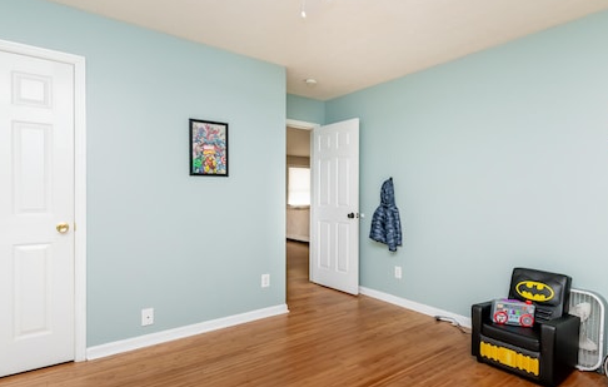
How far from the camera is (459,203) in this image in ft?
10.7

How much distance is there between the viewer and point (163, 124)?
9.69 feet

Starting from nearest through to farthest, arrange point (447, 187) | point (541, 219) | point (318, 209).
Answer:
point (541, 219)
point (447, 187)
point (318, 209)

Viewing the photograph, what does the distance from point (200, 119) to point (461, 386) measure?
9.24 feet

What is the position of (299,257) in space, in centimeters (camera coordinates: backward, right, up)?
(-668, -6, -122)

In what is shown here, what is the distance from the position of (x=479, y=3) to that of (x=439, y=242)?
207 centimetres

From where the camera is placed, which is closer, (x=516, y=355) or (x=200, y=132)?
(x=516, y=355)

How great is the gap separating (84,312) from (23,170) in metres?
1.05

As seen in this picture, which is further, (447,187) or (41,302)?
(447,187)

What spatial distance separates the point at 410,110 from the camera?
372cm

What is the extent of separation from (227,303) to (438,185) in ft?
7.62

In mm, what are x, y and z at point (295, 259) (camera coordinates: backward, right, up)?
(-6446, -129, -1222)

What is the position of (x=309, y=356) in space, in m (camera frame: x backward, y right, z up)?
(-2.60, 0.05, -1.22)

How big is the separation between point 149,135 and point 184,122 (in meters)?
0.30

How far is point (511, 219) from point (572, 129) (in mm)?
818

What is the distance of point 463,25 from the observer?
2.64 m

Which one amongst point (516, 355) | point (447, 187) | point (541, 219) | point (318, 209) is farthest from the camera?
point (318, 209)

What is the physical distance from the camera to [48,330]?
254 cm

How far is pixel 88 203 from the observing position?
2.65 metres

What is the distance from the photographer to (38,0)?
2.53 m

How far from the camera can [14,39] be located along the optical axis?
2456mm

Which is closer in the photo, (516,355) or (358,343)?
(516,355)

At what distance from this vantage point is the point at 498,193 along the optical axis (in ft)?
9.73
